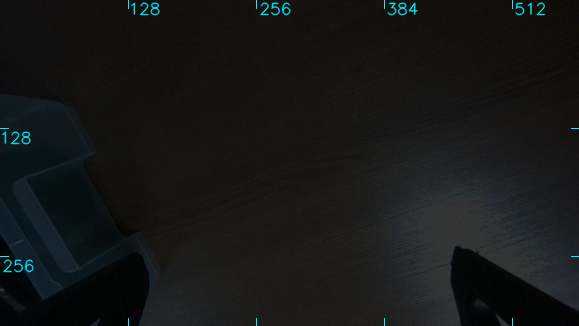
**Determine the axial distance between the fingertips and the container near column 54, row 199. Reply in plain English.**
Looks like 16.4 cm.

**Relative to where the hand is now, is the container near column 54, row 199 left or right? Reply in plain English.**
Left for the container near column 54, row 199.

